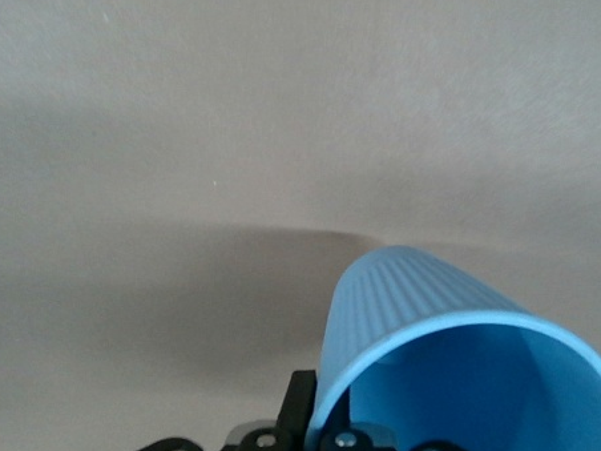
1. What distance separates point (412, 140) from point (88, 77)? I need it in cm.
Approx. 14.1 cm.
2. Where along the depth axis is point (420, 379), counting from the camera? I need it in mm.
Approx. 225 mm.
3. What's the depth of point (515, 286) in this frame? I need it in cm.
Approx. 25.4 cm.
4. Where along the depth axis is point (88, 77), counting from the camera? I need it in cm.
Approx. 22.0 cm.
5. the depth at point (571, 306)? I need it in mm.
Approx. 258 mm.
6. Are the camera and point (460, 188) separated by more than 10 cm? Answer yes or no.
Yes.
